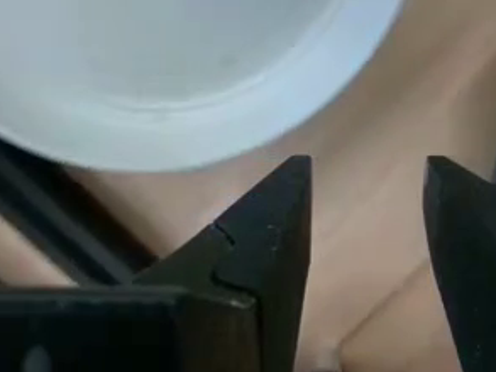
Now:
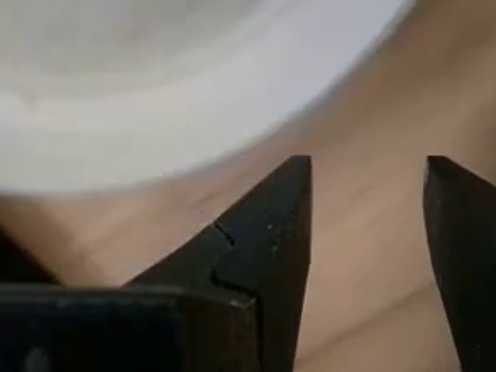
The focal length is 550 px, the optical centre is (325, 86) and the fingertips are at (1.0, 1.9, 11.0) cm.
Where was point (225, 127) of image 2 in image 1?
[283, 121]
